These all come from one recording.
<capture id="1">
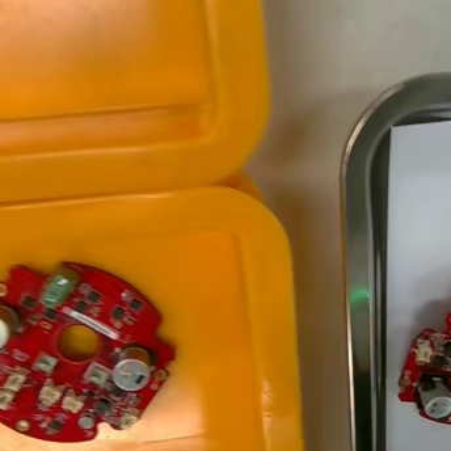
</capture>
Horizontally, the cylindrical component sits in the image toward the left.
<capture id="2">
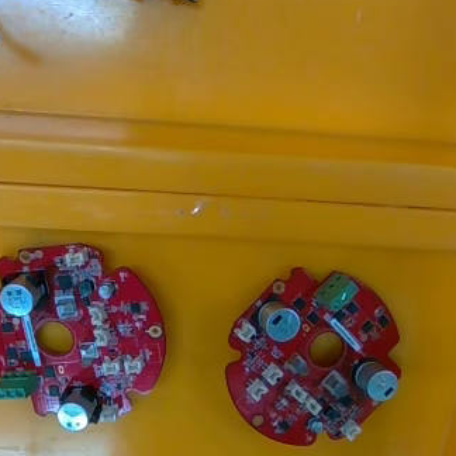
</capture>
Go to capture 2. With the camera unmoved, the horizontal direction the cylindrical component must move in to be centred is left.
